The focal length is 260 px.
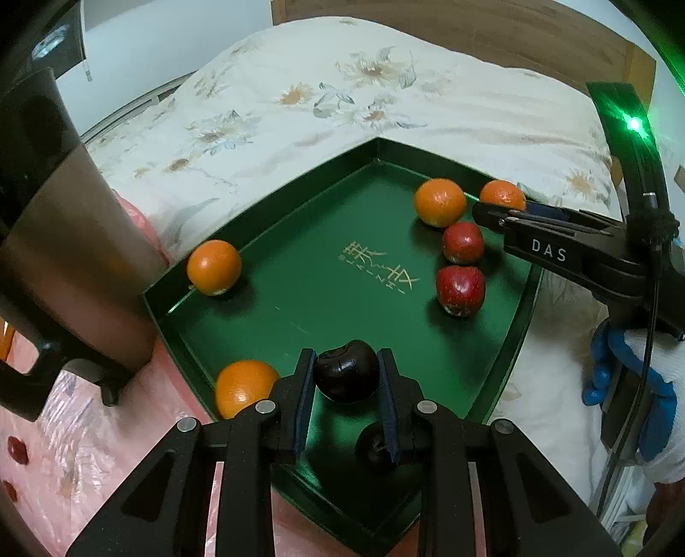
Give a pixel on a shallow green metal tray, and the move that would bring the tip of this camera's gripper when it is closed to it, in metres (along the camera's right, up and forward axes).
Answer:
(274, 223), offset (-0.062, 0.094, 0.098)

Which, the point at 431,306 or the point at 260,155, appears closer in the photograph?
the point at 431,306

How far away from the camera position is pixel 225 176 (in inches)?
11.01

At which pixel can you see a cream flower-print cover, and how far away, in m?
[300,94], 0.427 m

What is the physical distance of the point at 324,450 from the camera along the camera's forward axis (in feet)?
0.40

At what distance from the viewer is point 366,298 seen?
178 millimetres

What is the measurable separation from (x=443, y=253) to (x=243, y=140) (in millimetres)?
347

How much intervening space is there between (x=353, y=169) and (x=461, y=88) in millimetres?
375

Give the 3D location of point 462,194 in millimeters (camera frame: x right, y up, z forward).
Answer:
(98, 78, 193)

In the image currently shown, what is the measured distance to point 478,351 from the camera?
14.8 centimetres

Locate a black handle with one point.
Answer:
[49, 359]

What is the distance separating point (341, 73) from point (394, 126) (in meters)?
0.26

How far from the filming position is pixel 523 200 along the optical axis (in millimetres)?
161

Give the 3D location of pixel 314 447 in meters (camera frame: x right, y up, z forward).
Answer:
(-0.016, -0.085, 0.122)

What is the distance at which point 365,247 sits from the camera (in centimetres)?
20.6

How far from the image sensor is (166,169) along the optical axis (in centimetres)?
31.9

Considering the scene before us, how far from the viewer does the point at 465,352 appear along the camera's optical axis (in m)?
0.15

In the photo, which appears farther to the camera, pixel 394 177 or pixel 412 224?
pixel 394 177

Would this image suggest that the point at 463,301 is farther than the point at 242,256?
No

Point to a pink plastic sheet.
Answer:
[86, 450]

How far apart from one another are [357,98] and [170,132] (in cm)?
45.0
